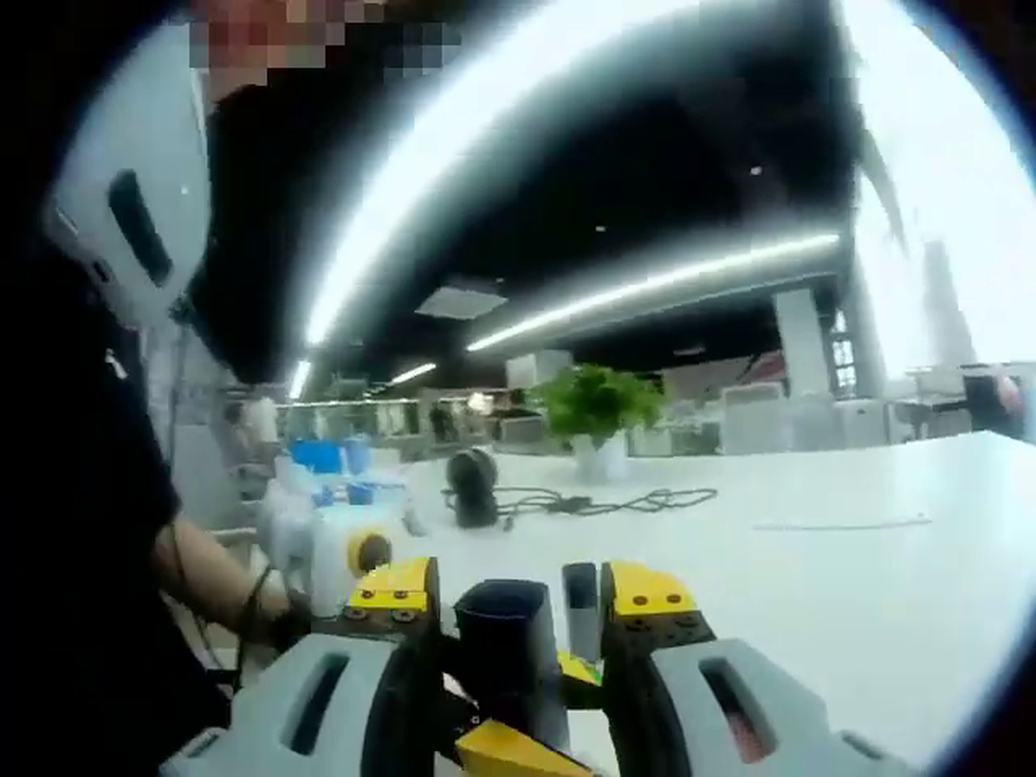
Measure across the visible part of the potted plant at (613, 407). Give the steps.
True span: about 26.1 cm
Edge pixels: (568, 440), (648, 383)
Span in pixels = sqrt((648 - 568)^2 + (440 - 383)^2) = 98 px
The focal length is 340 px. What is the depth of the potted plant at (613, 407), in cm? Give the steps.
Depth = focal length * true span / span in pixels = 340 * 26.1 / 98 = 90.6 cm
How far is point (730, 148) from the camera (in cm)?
166.7
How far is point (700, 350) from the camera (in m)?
4.70
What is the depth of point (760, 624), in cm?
18.1
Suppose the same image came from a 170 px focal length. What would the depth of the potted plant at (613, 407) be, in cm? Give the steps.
Depth = focal length * true span / span in pixels = 170 * 26.1 / 98 = 45.3 cm
